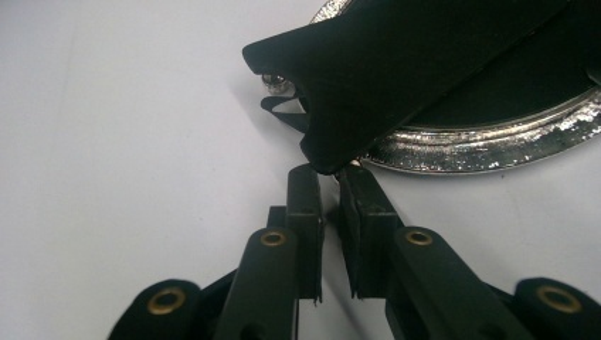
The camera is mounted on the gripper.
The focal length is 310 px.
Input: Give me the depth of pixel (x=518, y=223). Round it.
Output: about 10 cm
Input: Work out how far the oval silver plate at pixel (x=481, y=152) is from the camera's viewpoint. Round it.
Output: about 11 cm
